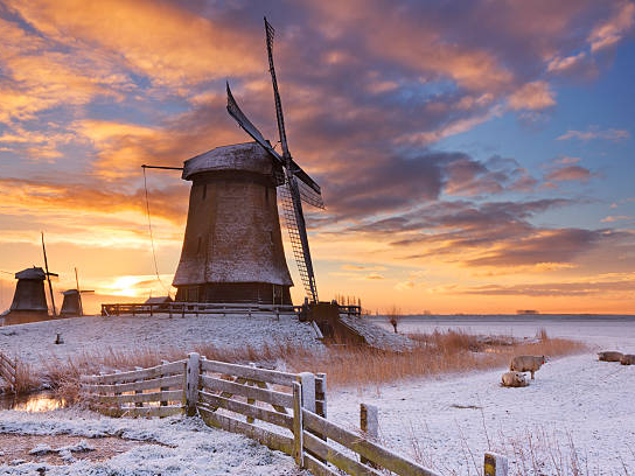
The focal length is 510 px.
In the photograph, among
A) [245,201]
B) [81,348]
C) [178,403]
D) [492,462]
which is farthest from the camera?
[245,201]

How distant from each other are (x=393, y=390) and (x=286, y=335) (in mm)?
11725

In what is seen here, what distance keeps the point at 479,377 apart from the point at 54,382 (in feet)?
49.8

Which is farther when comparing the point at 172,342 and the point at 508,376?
the point at 172,342

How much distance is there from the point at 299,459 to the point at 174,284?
25.6m

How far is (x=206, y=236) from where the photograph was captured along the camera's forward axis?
2944cm

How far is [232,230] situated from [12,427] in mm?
20648

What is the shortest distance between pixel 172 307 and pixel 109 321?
3.67 m

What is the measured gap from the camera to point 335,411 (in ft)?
37.0

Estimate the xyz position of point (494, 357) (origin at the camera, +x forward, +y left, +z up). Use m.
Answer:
(22.47, -7.74, -5.25)

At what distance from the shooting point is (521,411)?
35.9 ft

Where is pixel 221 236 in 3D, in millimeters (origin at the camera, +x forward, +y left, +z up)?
(29202, 5596, 100)

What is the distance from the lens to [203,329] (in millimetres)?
25833

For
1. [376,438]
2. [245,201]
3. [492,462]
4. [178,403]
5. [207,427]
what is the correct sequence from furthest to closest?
[245,201], [178,403], [207,427], [376,438], [492,462]

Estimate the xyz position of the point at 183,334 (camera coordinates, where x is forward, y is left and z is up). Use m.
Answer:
(25.24, 6.72, -4.84)

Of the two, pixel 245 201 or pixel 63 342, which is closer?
pixel 63 342

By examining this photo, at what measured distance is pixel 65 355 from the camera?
72.3 feet

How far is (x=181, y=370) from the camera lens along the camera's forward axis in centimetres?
1058

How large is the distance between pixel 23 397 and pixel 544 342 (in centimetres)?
2628

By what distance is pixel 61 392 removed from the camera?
15899mm

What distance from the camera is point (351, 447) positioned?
17.8 feet

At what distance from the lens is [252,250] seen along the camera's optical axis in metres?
29.5

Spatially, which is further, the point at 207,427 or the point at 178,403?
the point at 178,403
